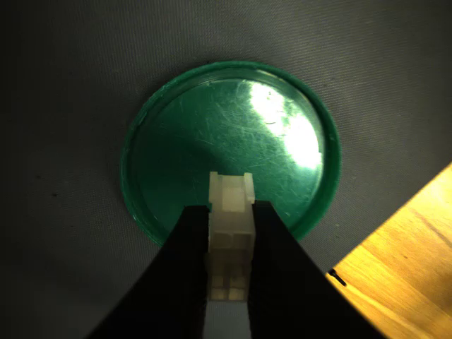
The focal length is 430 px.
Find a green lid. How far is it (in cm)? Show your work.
Location: (229, 118)
Endpoints: (122, 156), (339, 147)
Apparent size = sqrt((339 - 122)^2 + (156 - 147)^2) = 217 px
True size ≈ 8.1 cm
Distance = focal length * true size / apparent size = 430 * 8.1 / 217 = 16.1 cm
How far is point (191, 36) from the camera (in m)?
0.146
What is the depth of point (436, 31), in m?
0.155
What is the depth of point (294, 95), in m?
0.155
